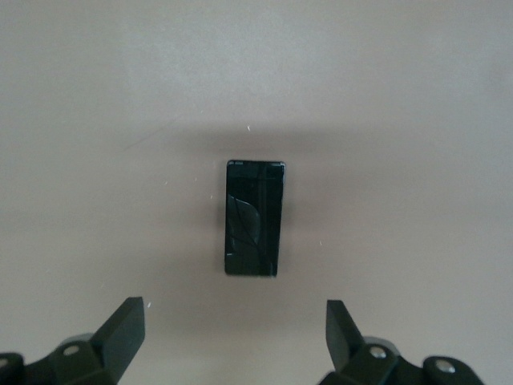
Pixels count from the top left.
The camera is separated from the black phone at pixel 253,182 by 383 mm.
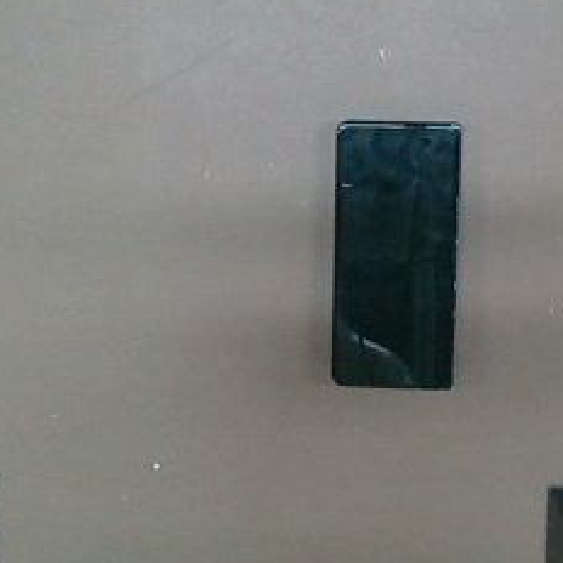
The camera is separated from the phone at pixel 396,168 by 540 mm.
